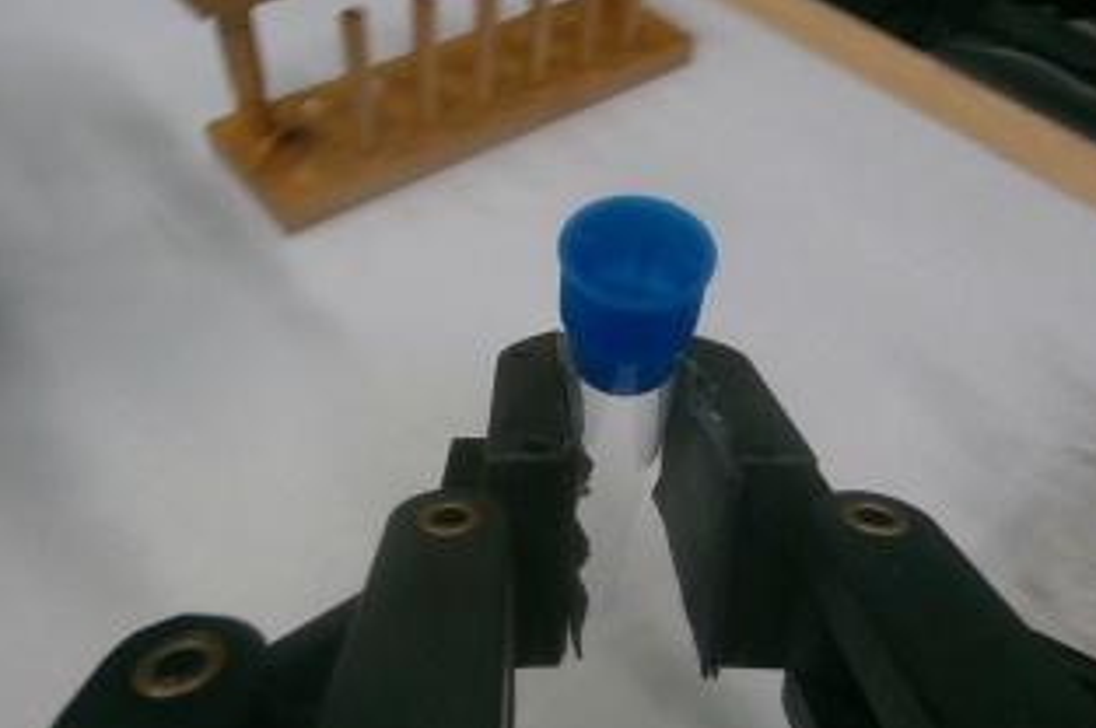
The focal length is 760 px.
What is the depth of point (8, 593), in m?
0.206
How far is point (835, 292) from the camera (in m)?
0.308
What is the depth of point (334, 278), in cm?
29.0
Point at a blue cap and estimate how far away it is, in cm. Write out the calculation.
Position in the image: (639, 253)
Edge pixels: (562, 295), (702, 295)
Apparent size = 702 - 562 = 140 px
Actual size ≈ 1.2 cm
Depth = focal length × actual size / apparent size = 760 × 1.2 / 140 = 6.5 cm
